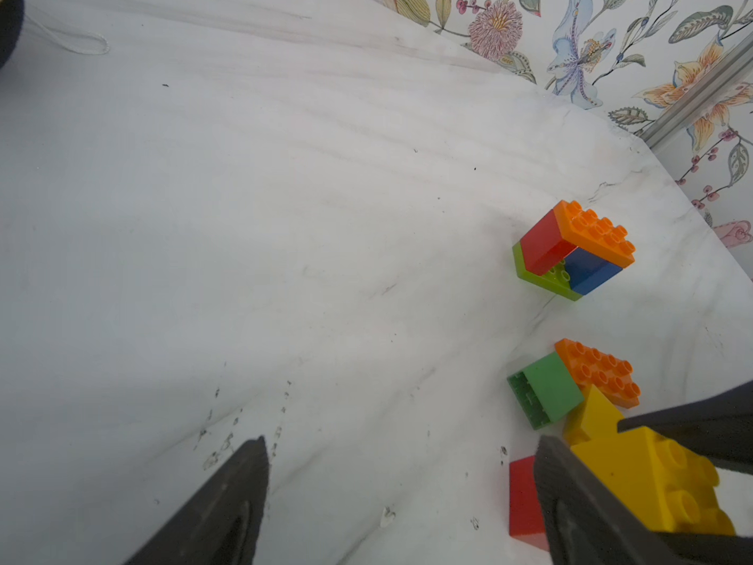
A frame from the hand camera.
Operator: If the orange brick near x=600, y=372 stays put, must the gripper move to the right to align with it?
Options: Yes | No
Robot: Yes
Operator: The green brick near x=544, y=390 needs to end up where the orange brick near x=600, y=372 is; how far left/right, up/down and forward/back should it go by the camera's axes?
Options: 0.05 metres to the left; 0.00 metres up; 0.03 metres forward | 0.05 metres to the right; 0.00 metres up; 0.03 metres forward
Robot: 0.05 metres to the right; 0.00 metres up; 0.03 metres forward
